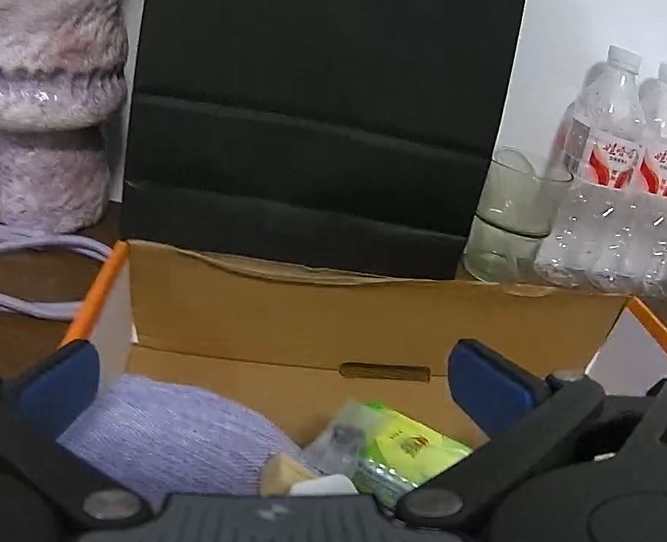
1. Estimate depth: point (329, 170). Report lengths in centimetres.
roughly 38 centimetres
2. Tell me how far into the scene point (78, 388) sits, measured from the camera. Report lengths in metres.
roughly 0.12 metres
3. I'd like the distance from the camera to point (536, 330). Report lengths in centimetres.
roughly 34 centimetres
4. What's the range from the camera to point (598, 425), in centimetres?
roughly 9 centimetres
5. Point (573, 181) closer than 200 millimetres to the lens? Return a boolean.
false
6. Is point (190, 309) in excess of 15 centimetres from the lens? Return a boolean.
true
